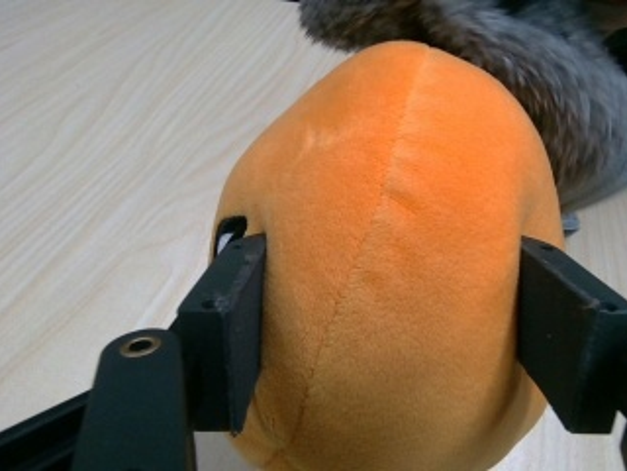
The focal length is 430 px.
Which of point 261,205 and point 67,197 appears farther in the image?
point 67,197

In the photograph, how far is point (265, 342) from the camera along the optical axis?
0.281ft

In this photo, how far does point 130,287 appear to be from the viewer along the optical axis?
208mm

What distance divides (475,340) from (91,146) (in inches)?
10.92

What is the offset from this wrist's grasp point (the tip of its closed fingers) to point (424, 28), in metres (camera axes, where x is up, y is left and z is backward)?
(0.073, -0.016, -0.020)

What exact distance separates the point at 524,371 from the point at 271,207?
66 millimetres

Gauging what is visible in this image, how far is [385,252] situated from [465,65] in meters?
0.05

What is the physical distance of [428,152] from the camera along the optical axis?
0.271 feet

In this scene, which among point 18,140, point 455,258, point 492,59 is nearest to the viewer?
point 455,258

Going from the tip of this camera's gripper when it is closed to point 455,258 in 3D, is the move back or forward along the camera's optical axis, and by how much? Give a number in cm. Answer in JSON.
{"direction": "back", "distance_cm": 3.3}

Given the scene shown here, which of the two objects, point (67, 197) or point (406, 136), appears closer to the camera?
point (406, 136)

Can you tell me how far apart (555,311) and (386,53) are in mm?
66

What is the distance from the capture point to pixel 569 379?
0.07 meters

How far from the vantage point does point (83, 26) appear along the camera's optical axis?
40.4 centimetres

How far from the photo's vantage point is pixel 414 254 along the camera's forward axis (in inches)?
3.10

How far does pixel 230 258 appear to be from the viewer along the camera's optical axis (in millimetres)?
87

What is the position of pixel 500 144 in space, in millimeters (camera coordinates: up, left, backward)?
(19, -39, -86)

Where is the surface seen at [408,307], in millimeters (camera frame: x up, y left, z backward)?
(-13, -18, -78)

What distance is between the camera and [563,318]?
0.07 m

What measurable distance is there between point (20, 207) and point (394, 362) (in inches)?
9.75

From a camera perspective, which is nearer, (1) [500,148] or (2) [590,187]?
(1) [500,148]

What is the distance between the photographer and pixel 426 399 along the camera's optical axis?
0.254 feet

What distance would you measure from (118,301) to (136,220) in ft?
0.17

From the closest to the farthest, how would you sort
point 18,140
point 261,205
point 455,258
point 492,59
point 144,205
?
point 455,258 < point 261,205 < point 492,59 < point 144,205 < point 18,140

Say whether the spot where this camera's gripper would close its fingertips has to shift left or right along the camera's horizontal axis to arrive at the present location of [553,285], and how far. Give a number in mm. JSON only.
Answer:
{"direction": "right", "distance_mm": 25}

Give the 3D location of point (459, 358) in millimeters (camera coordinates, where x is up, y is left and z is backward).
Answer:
(-23, -28, -78)

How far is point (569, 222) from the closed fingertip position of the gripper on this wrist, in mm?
166
